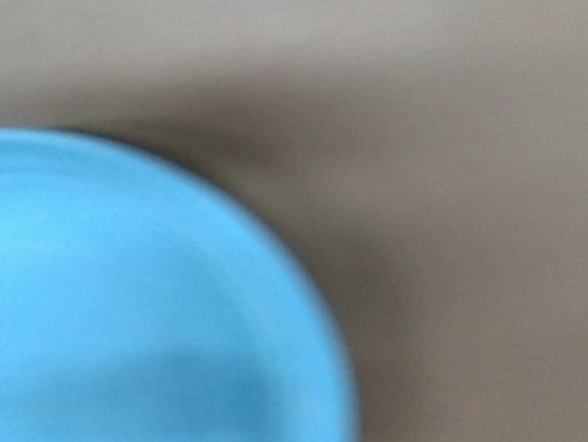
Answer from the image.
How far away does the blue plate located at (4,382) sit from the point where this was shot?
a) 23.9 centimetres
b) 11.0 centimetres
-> a
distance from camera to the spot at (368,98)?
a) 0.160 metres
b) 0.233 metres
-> b
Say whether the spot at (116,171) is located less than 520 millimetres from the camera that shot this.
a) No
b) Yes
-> b
